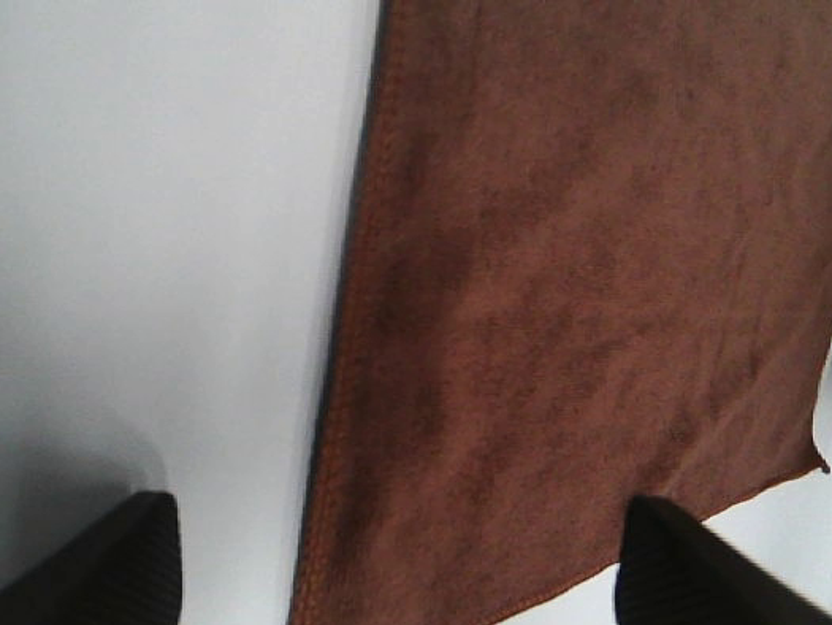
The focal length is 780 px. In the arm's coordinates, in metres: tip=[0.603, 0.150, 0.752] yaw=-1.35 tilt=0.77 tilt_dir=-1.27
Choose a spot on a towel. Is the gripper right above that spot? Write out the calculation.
Towel: pixel (596, 318)
Where the gripper would land: (284, 483)
Error right in the image: about 0.104 m
Error up in the image: about 0.011 m
Image right, in the arm's axes = (cos(yaw), sin(yaw)) = (cos(-1.35), sin(-1.35)) = (0.219, -0.976)
Image up, in the arm's axes = (-sin(yaw), cos(yaw)) = (0.976, 0.219)
Move = error right * image right + error up * image up = 0.104 * (0.219, -0.976) + 0.011 * (0.976, 0.219) = (0.034, -0.099) m
Target = tip + move = (0.603, 0.150) + (0.034, -0.099) = (0.637, 0.051) m
Distance to move = sqrt(0.034^2 + (-0.099)^2) = 0.105 m
Lined up (within 0.02 m)? 0.105 >= 0.02, so no
